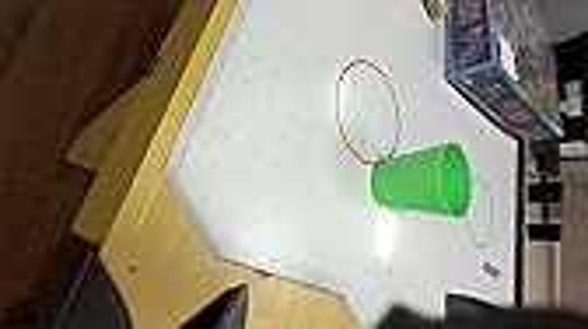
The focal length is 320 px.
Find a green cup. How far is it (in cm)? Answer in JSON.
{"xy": [421, 183], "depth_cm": 31.2}
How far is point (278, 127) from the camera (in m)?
0.287
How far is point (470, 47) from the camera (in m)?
0.497
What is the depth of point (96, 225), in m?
0.200
